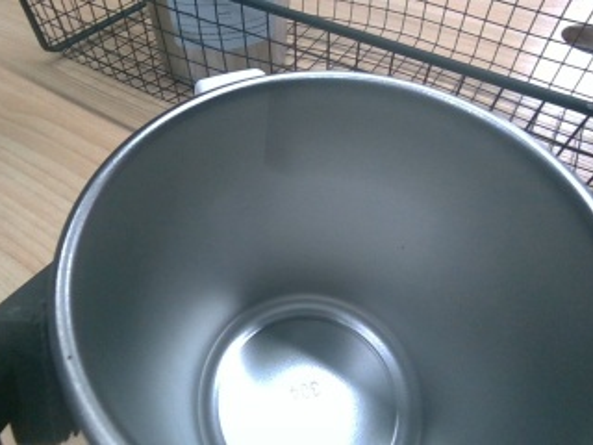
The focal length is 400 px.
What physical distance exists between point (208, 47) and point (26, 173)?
12.2 cm

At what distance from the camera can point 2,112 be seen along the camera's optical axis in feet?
0.800

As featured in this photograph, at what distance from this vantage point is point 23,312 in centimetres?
6.3

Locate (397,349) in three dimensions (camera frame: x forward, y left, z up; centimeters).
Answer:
(11.7, -2.9, -3.7)

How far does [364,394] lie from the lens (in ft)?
0.370

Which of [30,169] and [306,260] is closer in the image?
[306,260]

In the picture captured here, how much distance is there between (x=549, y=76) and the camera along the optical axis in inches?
10.94

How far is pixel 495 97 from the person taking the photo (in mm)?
246

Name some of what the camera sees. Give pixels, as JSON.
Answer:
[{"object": "basket", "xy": [445, 63]}]

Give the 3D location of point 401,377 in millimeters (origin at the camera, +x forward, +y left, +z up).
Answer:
(114, -29, -43)

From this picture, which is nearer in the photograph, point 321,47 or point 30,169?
point 30,169

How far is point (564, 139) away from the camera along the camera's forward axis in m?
0.238

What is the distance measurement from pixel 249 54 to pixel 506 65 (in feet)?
0.599

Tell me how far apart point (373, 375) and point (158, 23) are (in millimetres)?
227

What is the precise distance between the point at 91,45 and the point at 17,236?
7.08 inches

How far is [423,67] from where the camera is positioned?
28.1 centimetres

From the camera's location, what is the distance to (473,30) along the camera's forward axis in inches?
12.47

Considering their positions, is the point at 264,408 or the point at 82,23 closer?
the point at 264,408
